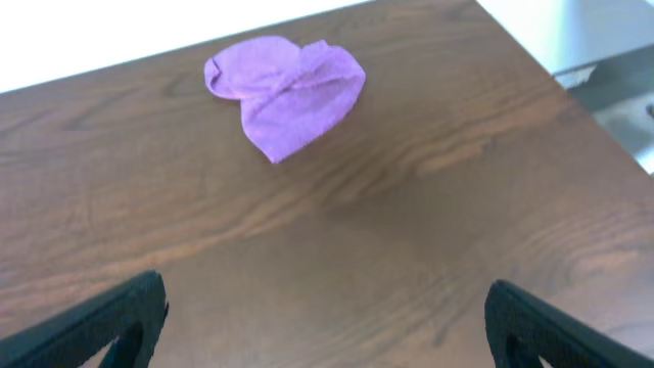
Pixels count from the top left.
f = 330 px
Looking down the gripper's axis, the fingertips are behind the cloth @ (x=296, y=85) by 412 mm.
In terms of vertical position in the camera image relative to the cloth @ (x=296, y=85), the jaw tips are further down.
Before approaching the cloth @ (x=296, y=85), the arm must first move 41 mm to the left and 2 mm up.
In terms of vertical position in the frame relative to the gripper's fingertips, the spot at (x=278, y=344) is further down.
